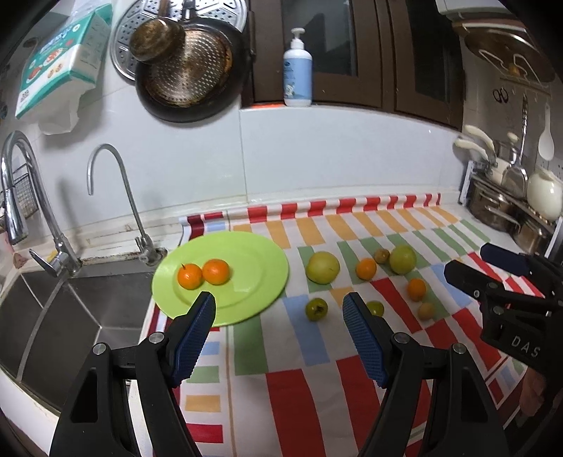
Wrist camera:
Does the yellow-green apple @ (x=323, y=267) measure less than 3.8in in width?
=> yes
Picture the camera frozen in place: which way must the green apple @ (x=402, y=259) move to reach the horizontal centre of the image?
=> left
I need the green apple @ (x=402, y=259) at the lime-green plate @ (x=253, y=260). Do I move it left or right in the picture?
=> left
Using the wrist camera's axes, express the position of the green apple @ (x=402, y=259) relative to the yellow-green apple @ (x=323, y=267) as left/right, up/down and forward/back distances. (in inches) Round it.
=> 5 to the right, then 0 up, then 0 forward
